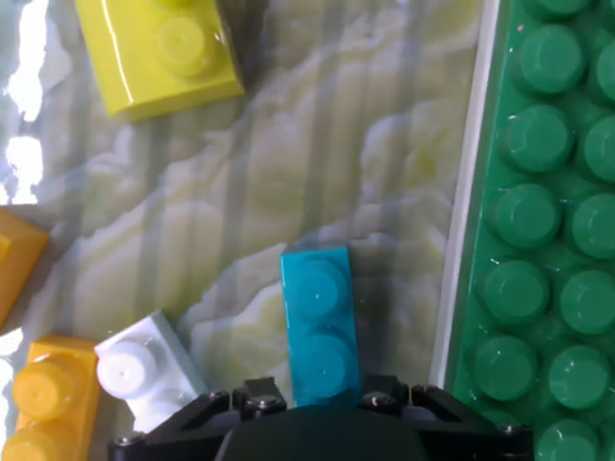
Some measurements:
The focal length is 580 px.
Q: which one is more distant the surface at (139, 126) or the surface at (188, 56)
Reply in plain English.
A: Probably the surface at (139, 126).
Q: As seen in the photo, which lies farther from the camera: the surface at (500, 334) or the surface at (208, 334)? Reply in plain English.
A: The surface at (208, 334) sits farther back.
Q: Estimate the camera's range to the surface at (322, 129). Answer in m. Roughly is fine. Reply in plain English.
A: Somewhere near 0.29 metres.
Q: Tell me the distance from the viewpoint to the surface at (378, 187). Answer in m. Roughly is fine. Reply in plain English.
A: The camera is 0.29 metres from the surface at (378, 187).
